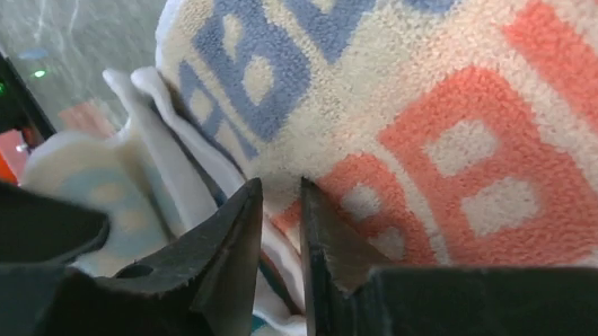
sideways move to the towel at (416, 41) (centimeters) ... right: 3.0
